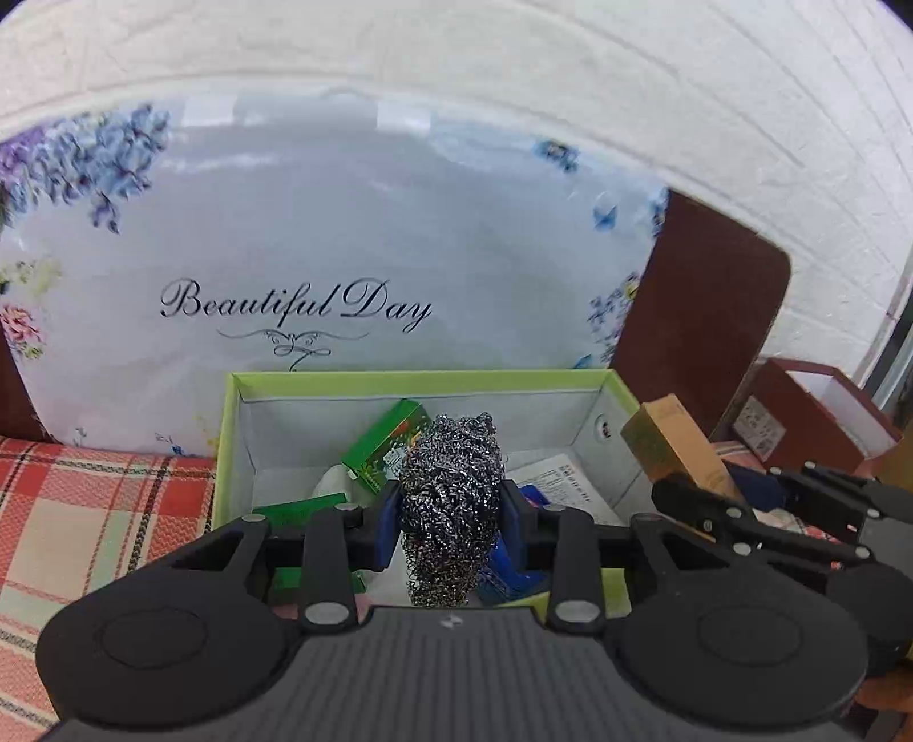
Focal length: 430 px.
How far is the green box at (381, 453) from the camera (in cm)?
27.4
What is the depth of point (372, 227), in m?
0.224
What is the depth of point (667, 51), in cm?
19.7
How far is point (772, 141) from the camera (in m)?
0.248
